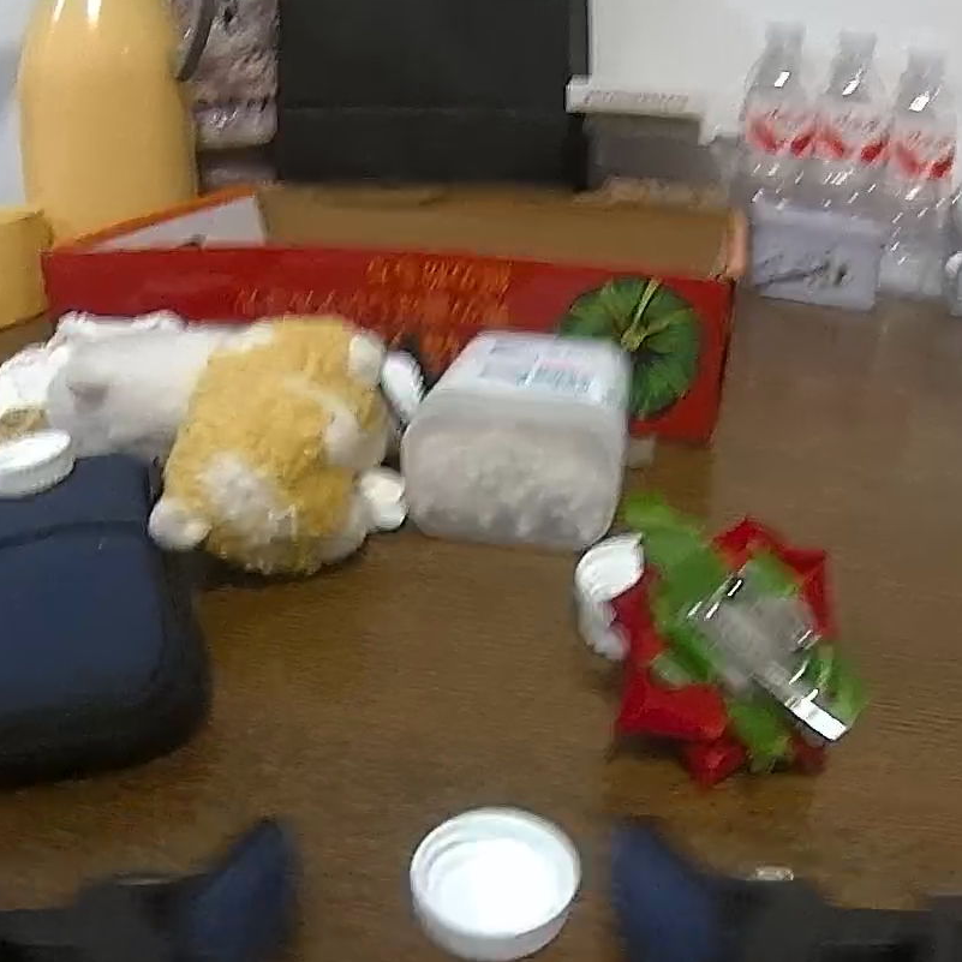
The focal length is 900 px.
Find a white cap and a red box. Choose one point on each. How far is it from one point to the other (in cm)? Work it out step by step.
White cap: pixel (495, 886), depth ≈ 15.9 cm
Red box: pixel (387, 296), depth ≈ 35.4 cm
Gap in the image plane ≈ 18.5 cm
Depth gap = 35.4 - 15.9 = 19.5 cm
Distance = √(gap in the image plane² + depth gap²) = √(18.5² + 19.5²) = 26.9 cm
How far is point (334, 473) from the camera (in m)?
0.248
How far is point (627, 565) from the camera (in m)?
0.238
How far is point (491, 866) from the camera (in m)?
0.163
